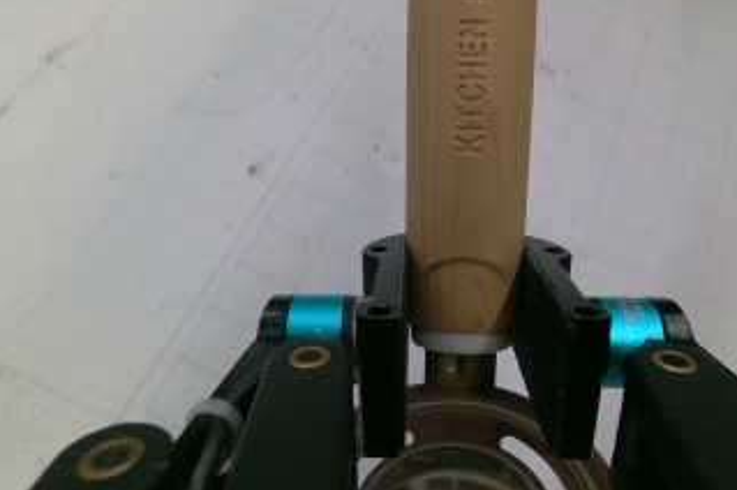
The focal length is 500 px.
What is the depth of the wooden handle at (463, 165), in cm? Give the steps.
Real size ≈ 2.1 cm
Endpoints: (410, 165), (527, 165)
Size in pixels = 527 - 410 = 117 px
Distance = focal length · real size / size in pixels = 500 · 2.1 / 117 = 9.0 cm
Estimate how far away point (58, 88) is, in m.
0.223
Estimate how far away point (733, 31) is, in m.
0.270
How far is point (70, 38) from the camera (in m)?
0.239
